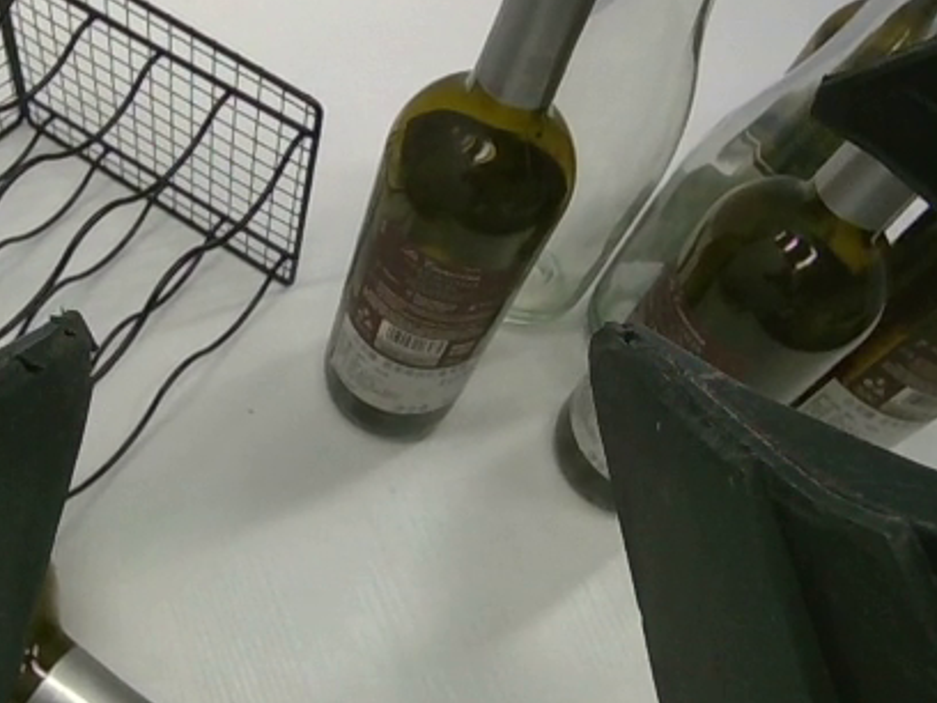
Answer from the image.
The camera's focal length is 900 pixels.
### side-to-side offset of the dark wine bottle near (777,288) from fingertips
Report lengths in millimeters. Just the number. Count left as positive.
-149

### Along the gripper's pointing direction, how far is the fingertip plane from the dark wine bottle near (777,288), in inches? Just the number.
4.3

